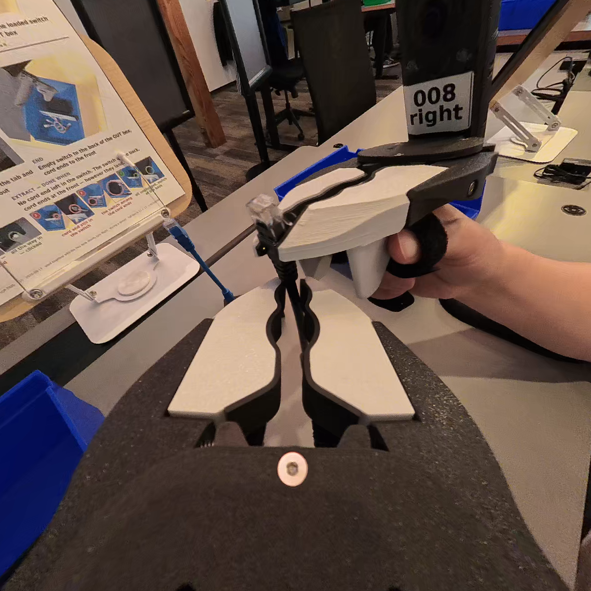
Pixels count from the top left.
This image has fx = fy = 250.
In this image, the depth of the stand at column 80, row 160 is roughly 12.7 inches.
From the viewpoint of this photo, point column 157, row 276 is 19.7 inches away.
A string stretched from the stand at column 80, row 160 to point column 483, row 289 would measure 19.4 inches.
The camera is separated from point column 143, row 78 by 27.8 inches.
